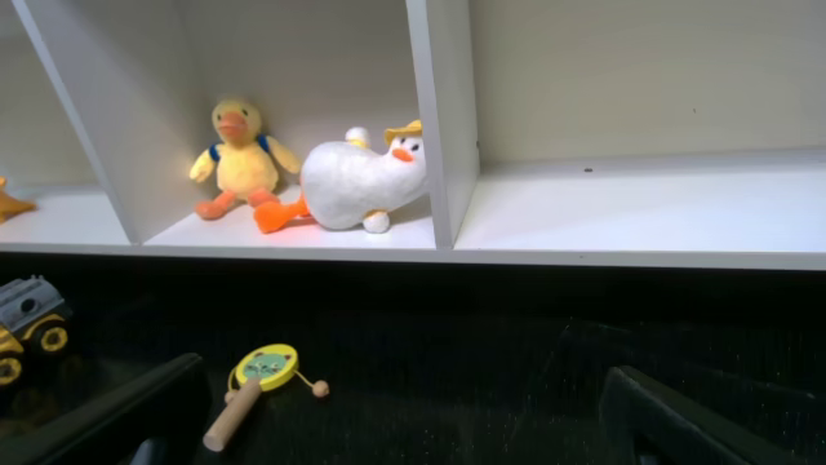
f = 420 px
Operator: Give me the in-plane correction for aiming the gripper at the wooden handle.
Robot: left by 12.9 cm, down by 18.1 cm
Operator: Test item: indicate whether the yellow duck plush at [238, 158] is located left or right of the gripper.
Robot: left
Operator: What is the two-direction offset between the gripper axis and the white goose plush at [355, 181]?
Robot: left by 5.1 cm, down by 5.1 cm
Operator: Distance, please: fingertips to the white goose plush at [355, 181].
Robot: 26.4 cm
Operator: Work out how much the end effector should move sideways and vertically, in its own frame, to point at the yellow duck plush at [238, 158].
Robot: left by 19.4 cm, down by 6.8 cm
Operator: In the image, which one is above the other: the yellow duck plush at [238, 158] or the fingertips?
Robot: the yellow duck plush at [238, 158]
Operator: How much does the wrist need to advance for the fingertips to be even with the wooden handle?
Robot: 13.2 cm
